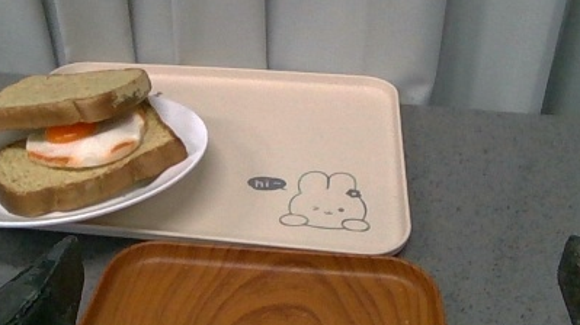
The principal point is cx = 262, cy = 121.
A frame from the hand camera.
1. Camera-frame coordinates of the fried egg (x forward, y right, z down), in m?
0.421, -0.129, 0.017
